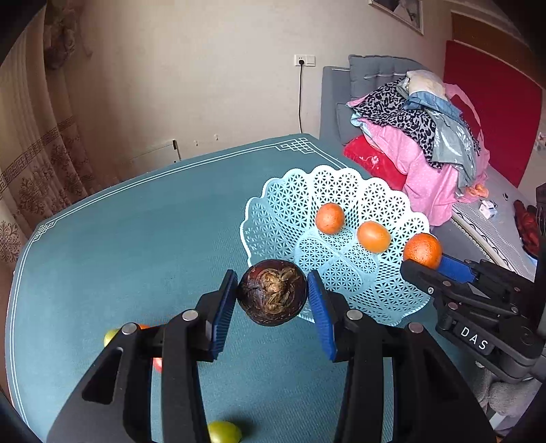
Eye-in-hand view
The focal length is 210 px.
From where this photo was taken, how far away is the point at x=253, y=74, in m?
around 1.096 m
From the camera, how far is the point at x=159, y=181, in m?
around 0.368 m
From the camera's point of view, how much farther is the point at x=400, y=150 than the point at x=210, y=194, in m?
around 0.684 m
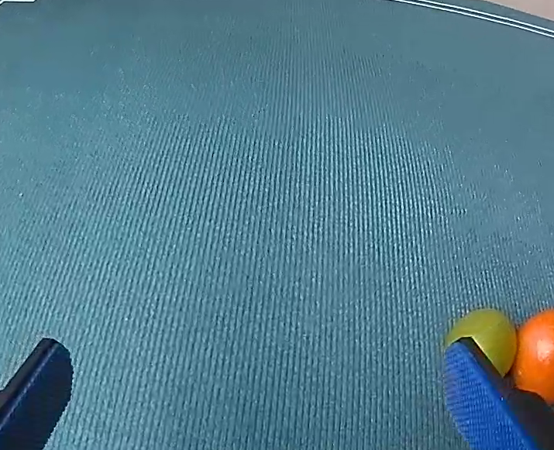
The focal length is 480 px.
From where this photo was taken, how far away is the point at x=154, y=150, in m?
around 0.223 m
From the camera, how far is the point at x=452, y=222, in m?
around 0.219 m
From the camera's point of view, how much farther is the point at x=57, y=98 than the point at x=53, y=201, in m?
around 0.042 m
